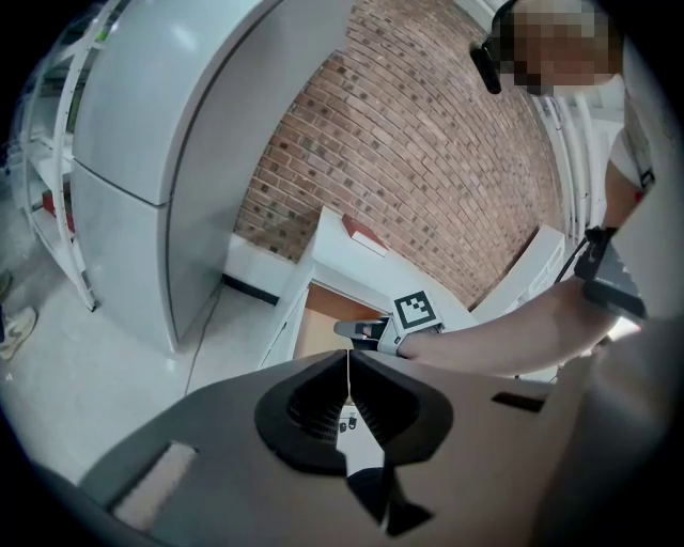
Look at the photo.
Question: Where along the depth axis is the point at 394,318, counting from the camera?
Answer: Its depth is about 23.0 centimetres.

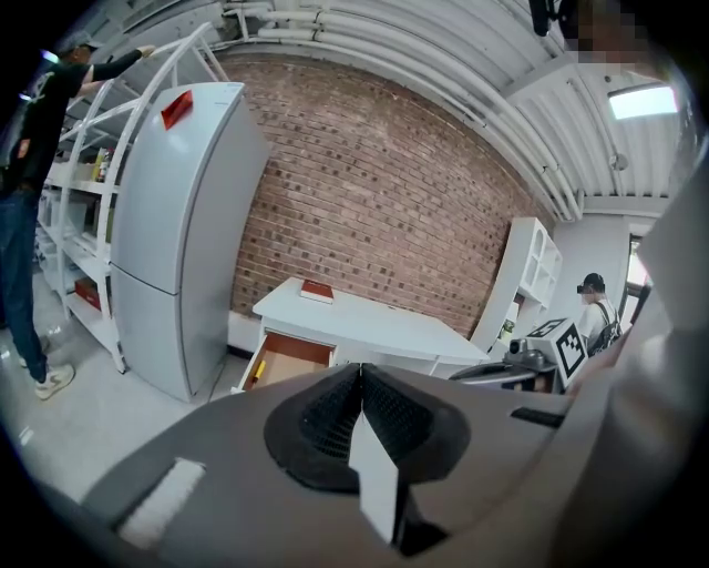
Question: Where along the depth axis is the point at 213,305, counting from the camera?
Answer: Its depth is about 78.1 centimetres.

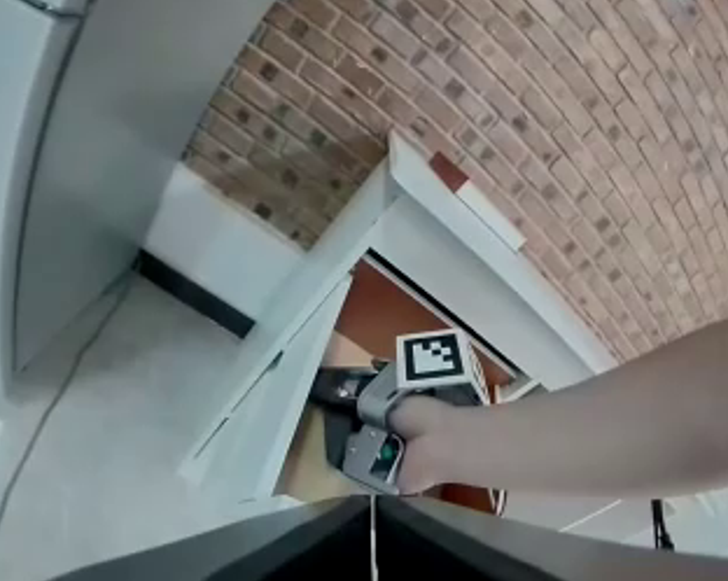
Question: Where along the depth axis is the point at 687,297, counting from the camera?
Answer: Its depth is about 100.1 centimetres.

